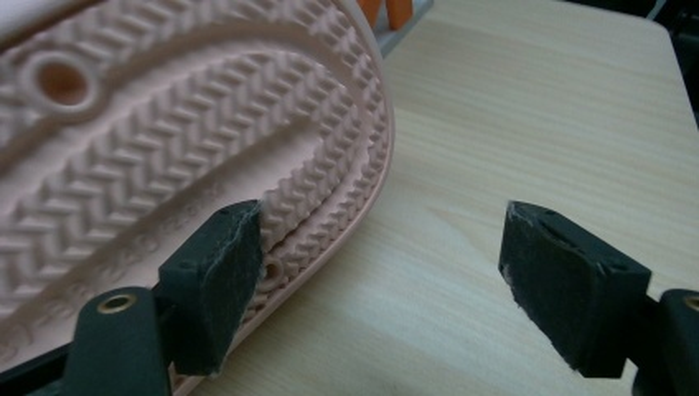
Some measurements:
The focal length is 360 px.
[INFO] less depth (pixel 655,101 vs pixel 655,154): Pixel 655,154.
[INFO] more distant of pixel 518,152 / pixel 487,225: Pixel 518,152.
[INFO] depth at pixel 488,200: 0.19 metres.
[INFO] larger camera distance pixel 320,66 or pixel 696,195: Pixel 696,195.
